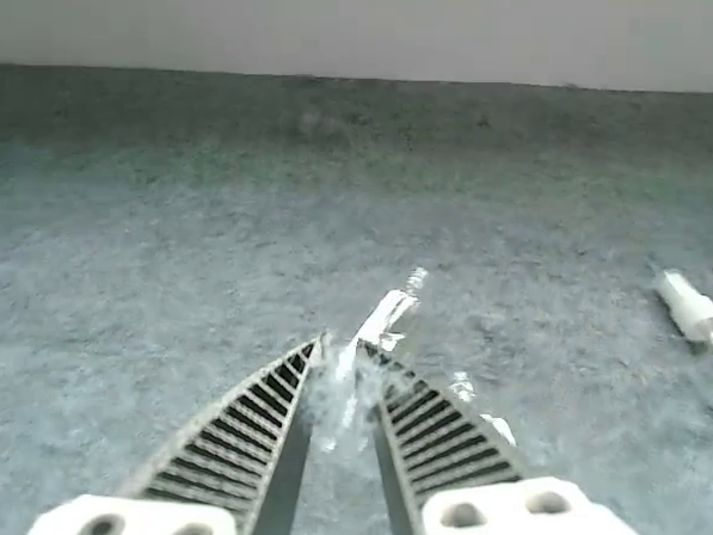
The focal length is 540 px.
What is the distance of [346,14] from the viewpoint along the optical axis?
45.2 cm

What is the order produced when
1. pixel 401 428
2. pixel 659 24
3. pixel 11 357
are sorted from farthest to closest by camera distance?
pixel 659 24, pixel 11 357, pixel 401 428

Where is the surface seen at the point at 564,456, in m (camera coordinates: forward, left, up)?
(0.265, -0.102, -0.093)

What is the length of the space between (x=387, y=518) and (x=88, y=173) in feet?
1.023

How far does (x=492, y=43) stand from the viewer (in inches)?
18.48

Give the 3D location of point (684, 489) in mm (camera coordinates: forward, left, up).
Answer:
(257, -157, -106)

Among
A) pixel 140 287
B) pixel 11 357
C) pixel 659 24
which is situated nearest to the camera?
pixel 11 357

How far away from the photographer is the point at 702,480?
0.260m

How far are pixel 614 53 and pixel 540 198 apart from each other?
0.184 m

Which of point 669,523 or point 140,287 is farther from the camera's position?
point 140,287

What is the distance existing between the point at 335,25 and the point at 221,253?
0.237 meters

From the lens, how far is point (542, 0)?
440mm

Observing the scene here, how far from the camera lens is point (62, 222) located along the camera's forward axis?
1.171ft

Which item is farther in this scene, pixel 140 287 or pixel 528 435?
pixel 140 287

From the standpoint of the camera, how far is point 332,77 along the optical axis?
49.2cm

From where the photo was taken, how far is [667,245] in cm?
36.6

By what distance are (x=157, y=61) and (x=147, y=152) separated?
0.402 ft

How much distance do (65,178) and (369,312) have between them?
24.3 centimetres

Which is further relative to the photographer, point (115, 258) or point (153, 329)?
point (115, 258)

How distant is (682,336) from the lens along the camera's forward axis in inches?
12.42

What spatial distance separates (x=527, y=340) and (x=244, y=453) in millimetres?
245

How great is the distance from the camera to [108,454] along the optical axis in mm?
257

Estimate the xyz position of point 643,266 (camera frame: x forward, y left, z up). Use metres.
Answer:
(0.351, -0.186, 0.000)
